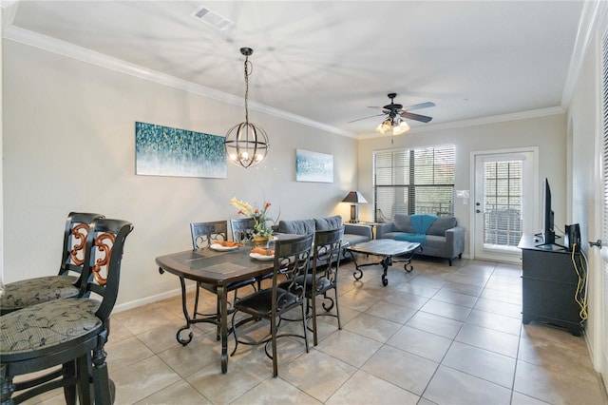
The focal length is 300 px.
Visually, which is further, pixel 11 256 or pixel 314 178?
pixel 314 178

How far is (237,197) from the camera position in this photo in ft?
14.7

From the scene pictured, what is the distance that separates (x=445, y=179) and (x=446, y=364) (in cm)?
457

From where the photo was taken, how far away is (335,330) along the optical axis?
2846 mm

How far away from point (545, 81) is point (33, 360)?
17.3 feet

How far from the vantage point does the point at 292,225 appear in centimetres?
478

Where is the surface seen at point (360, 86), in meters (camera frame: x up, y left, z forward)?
(1.52, -0.75, 3.98)

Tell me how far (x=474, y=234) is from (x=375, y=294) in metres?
3.11

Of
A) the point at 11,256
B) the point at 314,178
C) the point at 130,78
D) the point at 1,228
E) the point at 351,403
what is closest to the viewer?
the point at 1,228

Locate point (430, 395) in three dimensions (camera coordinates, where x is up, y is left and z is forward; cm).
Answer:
(-124, -82, 194)

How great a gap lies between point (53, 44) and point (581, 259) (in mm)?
5180

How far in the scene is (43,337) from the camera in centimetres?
120

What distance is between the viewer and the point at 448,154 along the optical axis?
6.07 m

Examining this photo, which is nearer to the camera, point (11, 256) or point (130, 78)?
point (11, 256)

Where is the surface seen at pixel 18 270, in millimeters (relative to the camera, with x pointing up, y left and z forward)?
(-600, 2521, 2668)

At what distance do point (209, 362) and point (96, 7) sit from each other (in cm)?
285

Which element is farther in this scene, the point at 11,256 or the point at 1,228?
the point at 11,256

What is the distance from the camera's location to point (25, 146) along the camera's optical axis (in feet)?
8.80

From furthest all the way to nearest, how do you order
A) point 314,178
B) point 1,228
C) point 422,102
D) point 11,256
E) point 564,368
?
point 314,178 > point 422,102 > point 11,256 > point 564,368 > point 1,228

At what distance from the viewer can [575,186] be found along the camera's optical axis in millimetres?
3406

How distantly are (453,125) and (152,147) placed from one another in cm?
534

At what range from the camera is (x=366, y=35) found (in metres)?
2.69

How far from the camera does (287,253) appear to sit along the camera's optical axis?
217 cm
